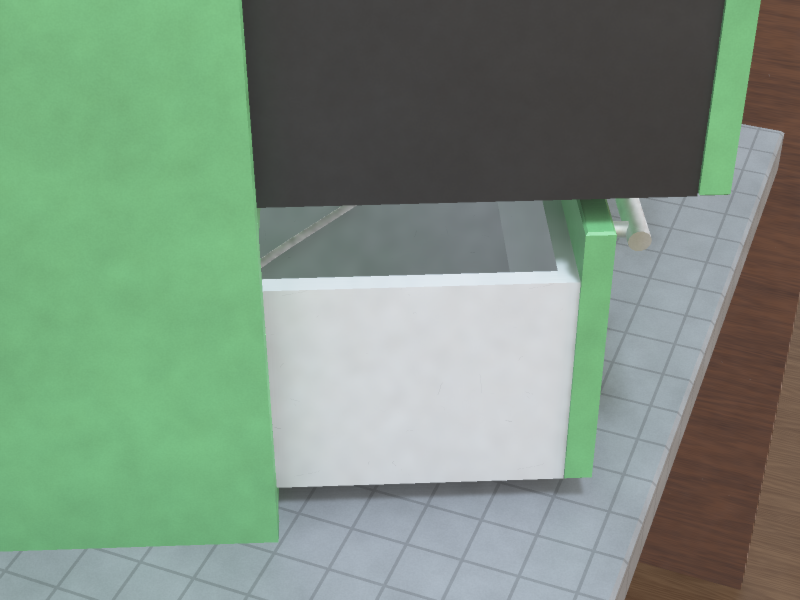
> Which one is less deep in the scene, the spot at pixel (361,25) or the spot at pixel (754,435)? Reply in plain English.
Looks like the spot at pixel (361,25).
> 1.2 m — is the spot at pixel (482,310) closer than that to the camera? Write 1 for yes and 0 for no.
1
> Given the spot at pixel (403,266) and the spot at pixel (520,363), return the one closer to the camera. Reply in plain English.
It looks like the spot at pixel (520,363) is nearer.
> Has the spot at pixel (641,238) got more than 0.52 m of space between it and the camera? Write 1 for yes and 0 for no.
1
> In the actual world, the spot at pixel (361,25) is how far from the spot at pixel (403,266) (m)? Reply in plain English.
My estimate is 0.269 m.
